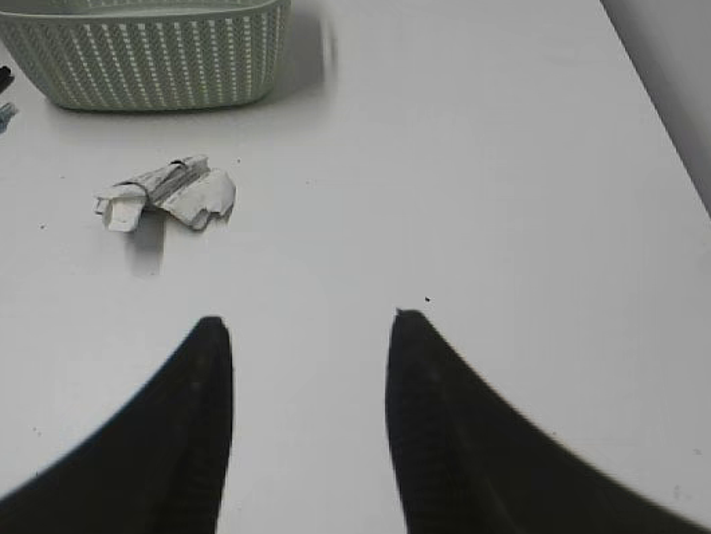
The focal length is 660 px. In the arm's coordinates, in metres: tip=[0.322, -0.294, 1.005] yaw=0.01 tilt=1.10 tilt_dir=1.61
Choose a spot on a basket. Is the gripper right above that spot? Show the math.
Basket: at (116, 19)
Going straight down, the gripper lands: below the picture
Error right in the picture: about -0.123 m
Error up in the picture: about 0.307 m
Picture right, in the arm's axes = (cos(yaw), sin(yaw)) = (cos(0.01), sin(0.01)) = (1.000, 0.010)
Picture up, in the arm's axes = (-sin(yaw), cos(yaw)) = (-0.010, 1.000)
Move = error right * picture right + error up * picture up = -0.123 * (1.000, 0.010) + 0.307 * (-0.010, 1.000) = (-0.126, 0.306) m
Target = tip + move = (0.322, -0.294) + (-0.126, 0.306) = (0.196, 0.012) m
Length of the move = sqrt((-0.126)^2 + 0.306^2) = 0.331 m
Lined up (within 0.02 m)? 0.331 >= 0.02, so no
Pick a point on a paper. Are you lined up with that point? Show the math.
Paper: at (196, 192)
Going straight down, the gripper lands: below the picture
Error right in the picture: about -0.081 m
Error up in the picture: about 0.233 m
Picture right, in the arm's axes = (cos(yaw), sin(yaw)) = (cos(0.01), sin(0.01)) = (1.000, 0.010)
Picture up, in the arm's axes = (-sin(yaw), cos(yaw)) = (-0.010, 1.000)
Move = error right * picture right + error up * picture up = -0.081 * (1.000, 0.010) + 0.233 * (-0.010, 1.000) = (-0.083, 0.232) m
Target = tip + move = (0.322, -0.294) + (-0.083, 0.232) = (0.239, -0.062) m
Length of the move = sqrt((-0.083)^2 + 0.232^2) = 0.246 m
Lined up (within 0.02 m)? 0.246 >= 0.02, so no
